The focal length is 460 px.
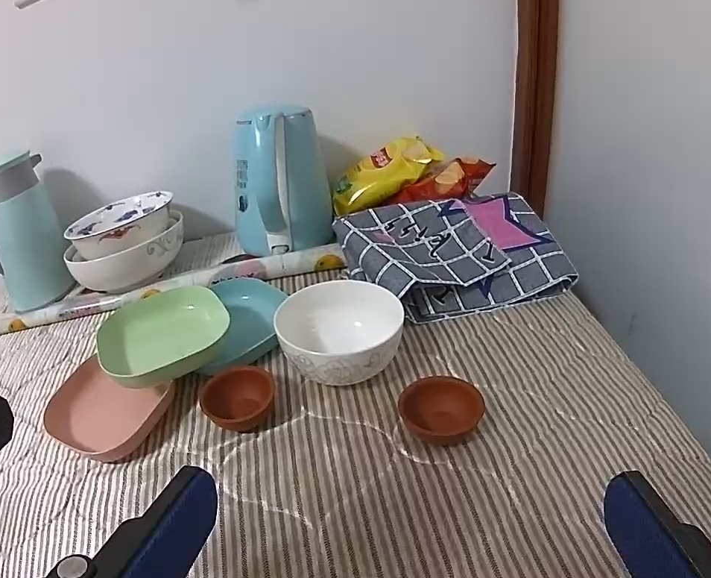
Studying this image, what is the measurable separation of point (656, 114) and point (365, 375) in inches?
18.45

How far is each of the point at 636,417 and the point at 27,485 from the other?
23.32 inches

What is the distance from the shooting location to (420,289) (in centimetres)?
51.7

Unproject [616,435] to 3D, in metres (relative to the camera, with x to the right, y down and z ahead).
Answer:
(0.229, 0.126, 0.342)

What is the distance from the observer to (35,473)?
34.8 cm

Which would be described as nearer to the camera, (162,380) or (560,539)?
(560,539)

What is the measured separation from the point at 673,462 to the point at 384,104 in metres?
0.644

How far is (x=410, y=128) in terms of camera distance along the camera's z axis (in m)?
0.735

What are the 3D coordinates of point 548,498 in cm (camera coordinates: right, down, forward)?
(14.5, 15.9, 30.2)

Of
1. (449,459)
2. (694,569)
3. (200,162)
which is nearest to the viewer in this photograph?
(694,569)

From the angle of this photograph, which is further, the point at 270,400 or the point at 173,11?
the point at 173,11

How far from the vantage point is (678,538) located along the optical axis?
0.064 meters

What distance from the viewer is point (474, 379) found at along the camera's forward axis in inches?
16.49

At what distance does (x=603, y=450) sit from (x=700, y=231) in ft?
0.953

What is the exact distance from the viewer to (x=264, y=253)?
2.064 ft

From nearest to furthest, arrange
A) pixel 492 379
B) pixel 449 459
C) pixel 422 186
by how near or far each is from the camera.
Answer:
1. pixel 449 459
2. pixel 492 379
3. pixel 422 186

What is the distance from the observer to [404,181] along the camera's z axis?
0.653 m

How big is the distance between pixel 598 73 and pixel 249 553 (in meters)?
0.711

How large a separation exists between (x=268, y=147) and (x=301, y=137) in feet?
0.249

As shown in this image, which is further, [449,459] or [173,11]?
[173,11]

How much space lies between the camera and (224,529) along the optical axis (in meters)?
0.303

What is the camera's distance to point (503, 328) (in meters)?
0.484

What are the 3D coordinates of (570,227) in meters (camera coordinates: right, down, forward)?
(0.355, -0.111, 0.705)
